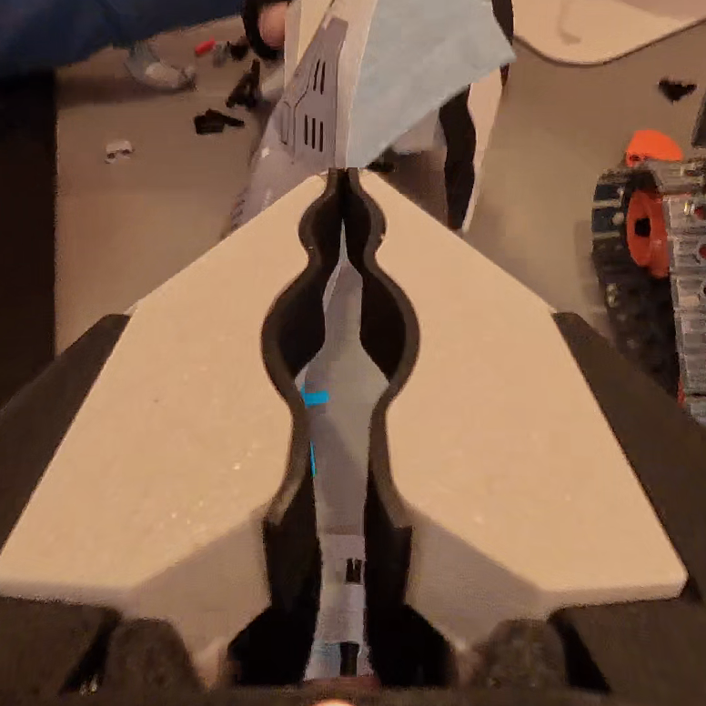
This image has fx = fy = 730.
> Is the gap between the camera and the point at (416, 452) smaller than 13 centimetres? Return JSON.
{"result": true}
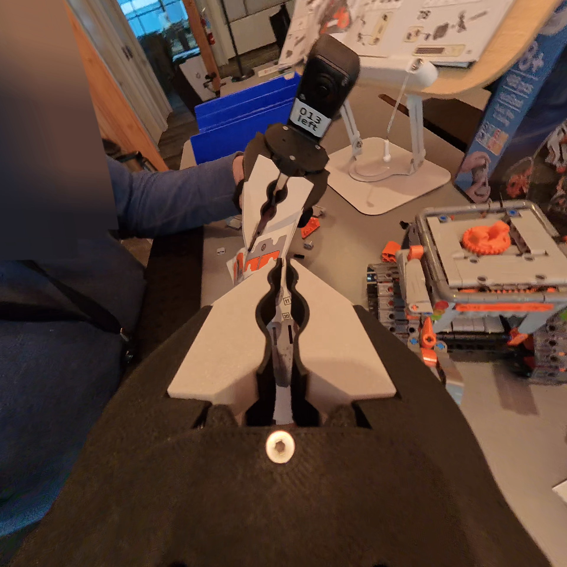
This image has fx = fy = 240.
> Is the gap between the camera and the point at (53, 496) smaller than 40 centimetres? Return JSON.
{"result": true}
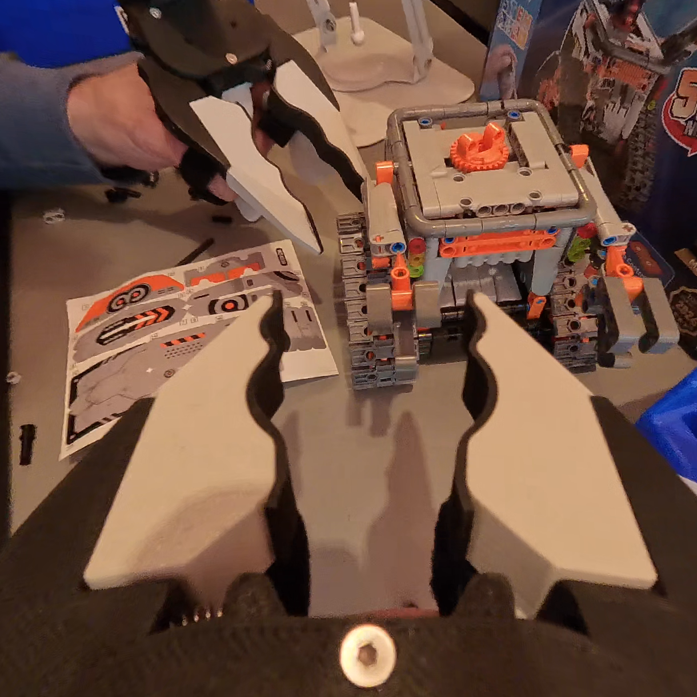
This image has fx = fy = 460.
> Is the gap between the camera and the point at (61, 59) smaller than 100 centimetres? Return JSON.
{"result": true}
